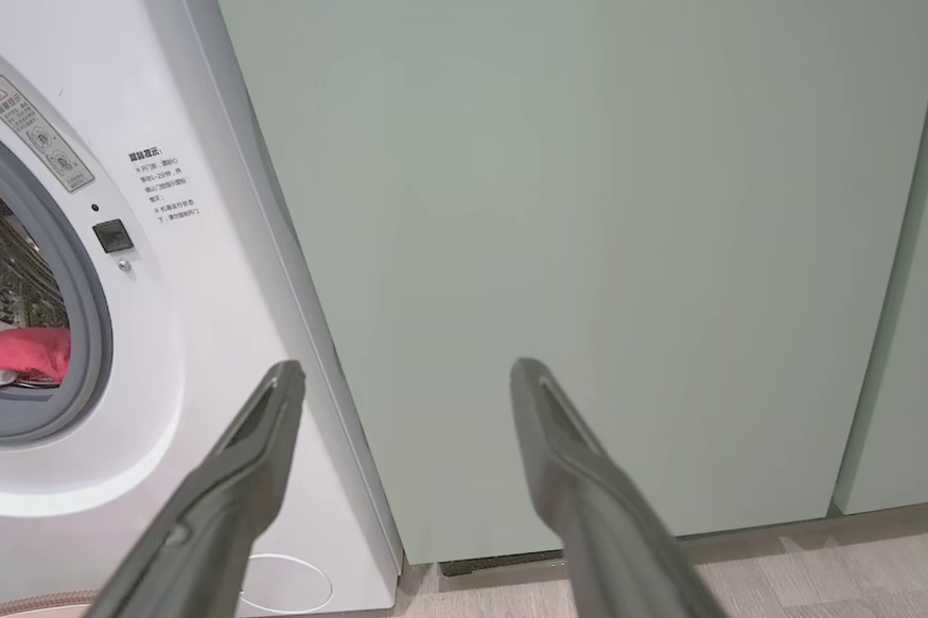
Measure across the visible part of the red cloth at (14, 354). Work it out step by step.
Real size ≈ 5.9 cm
Opposite edges: (14, 325), (14, 380)
Size in the image = 380 - 325 = 55 px
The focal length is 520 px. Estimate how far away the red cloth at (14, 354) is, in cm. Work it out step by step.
Depth = focal length × real size / size in the image = 520 × 5.9 / 55 = 55.8 cm
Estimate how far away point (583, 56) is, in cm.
30.5
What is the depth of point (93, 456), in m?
0.502
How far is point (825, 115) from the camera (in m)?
0.316
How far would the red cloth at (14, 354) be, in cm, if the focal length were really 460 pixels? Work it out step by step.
Depth = focal length × real size / size in the image = 460 × 5.9 / 55 = 49.3 cm
